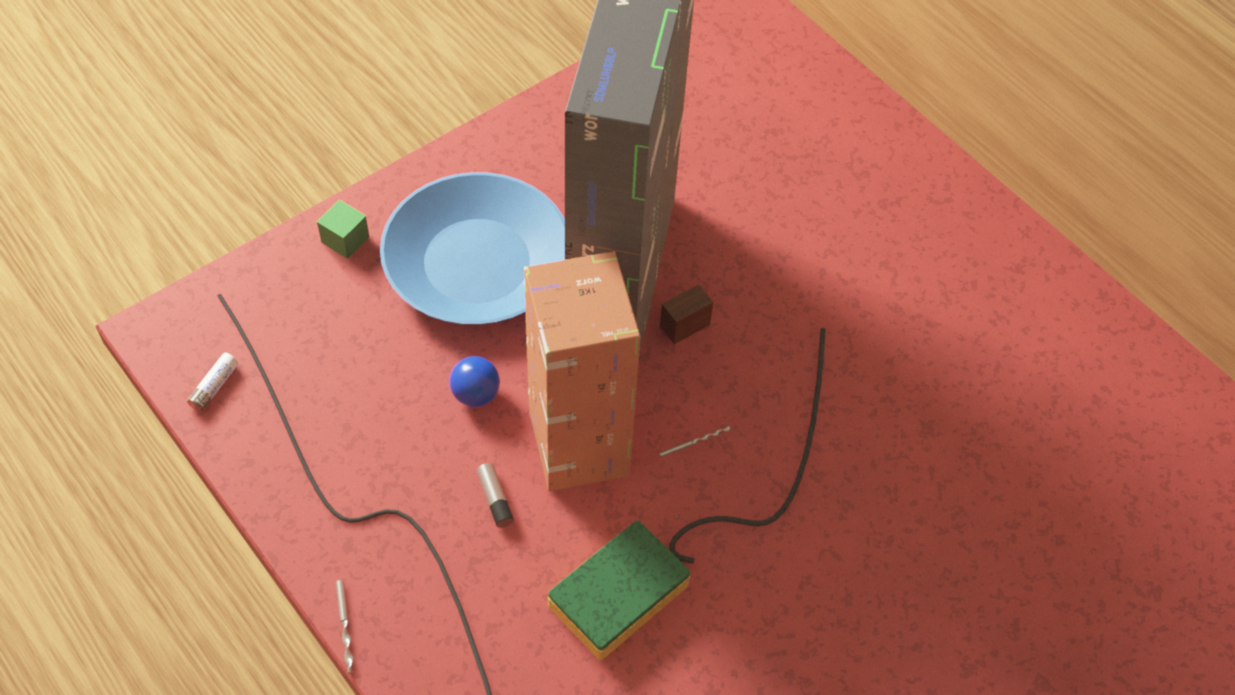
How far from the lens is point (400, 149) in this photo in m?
2.235

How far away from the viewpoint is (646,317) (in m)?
1.233

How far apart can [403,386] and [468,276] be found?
0.117 meters

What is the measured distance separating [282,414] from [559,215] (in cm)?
28.5

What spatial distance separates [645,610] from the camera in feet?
3.541

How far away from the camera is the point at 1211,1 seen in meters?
2.461

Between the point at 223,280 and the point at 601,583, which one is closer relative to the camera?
the point at 601,583

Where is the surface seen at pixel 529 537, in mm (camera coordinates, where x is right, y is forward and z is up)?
(-66, 1136, -144)

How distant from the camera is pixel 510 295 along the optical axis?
1252mm

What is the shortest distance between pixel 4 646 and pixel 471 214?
0.911 meters

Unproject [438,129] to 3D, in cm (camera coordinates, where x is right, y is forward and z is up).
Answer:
(-26.8, 225.9, 32.8)

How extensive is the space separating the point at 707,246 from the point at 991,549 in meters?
0.352

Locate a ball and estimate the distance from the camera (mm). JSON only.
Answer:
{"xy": [475, 381], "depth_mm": 1167}

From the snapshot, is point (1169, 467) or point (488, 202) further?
point (488, 202)

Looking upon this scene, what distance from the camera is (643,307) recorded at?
1181mm

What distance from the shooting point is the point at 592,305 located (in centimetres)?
101.7

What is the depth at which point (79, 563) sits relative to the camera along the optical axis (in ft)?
6.080

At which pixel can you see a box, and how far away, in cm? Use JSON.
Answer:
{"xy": [581, 369], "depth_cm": 102.1}

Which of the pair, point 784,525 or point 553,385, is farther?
point 784,525
